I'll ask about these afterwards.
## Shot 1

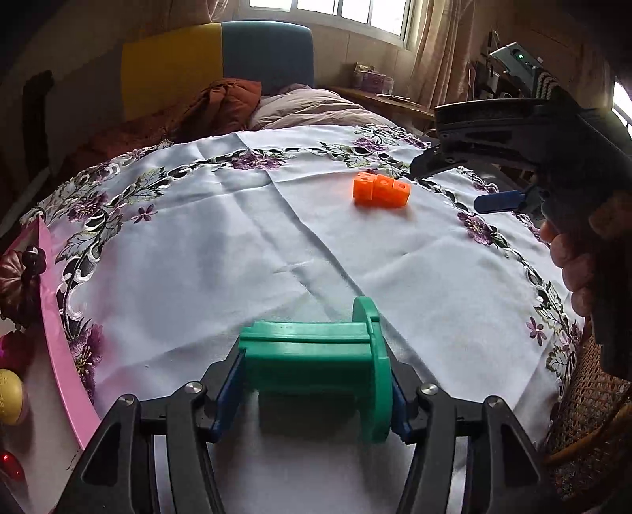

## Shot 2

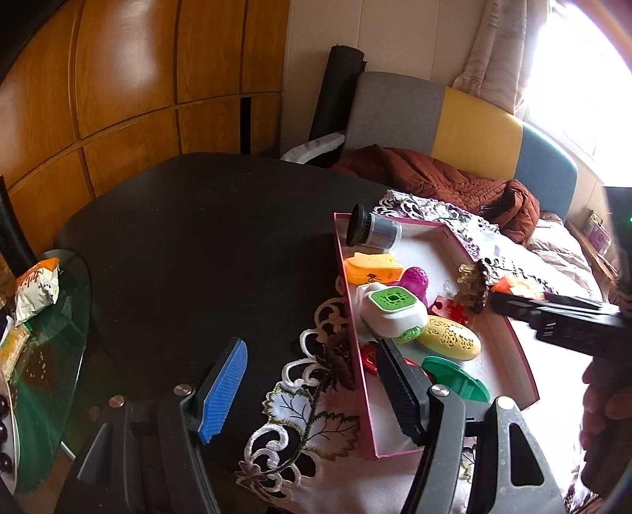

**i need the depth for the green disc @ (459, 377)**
15.9cm

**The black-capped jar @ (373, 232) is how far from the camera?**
29.4cm

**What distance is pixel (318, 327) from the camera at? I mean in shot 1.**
10.4cm

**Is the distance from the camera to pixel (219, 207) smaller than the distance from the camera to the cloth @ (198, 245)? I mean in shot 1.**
no

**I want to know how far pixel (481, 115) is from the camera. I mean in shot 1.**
8.1cm

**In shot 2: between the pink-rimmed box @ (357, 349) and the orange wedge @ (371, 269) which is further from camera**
the orange wedge

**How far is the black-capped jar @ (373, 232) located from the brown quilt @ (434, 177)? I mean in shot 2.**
56.2cm

